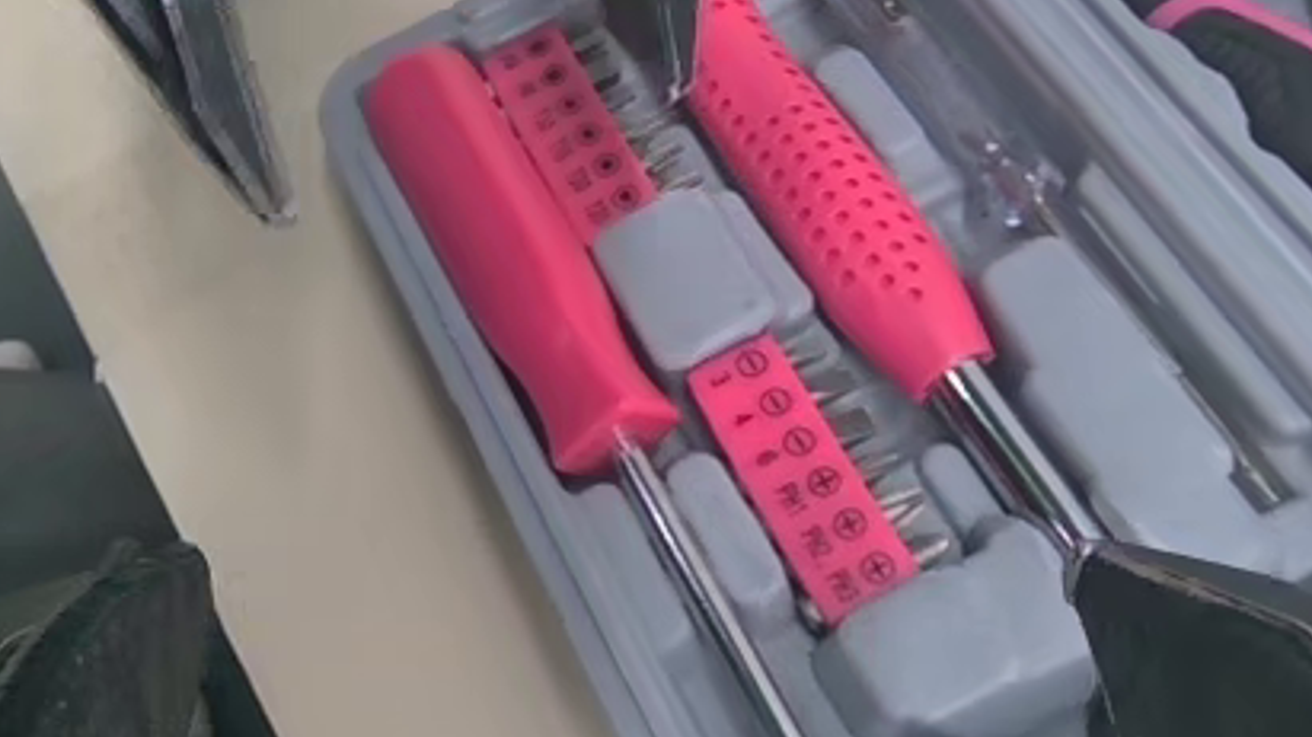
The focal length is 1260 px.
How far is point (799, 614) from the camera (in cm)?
19.1
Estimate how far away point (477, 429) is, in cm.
20.8
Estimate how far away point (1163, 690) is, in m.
0.09
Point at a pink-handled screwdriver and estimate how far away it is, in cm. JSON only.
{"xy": [531, 291], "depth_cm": 20.9}
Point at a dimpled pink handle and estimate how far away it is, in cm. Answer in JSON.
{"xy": [828, 199], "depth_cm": 20.7}
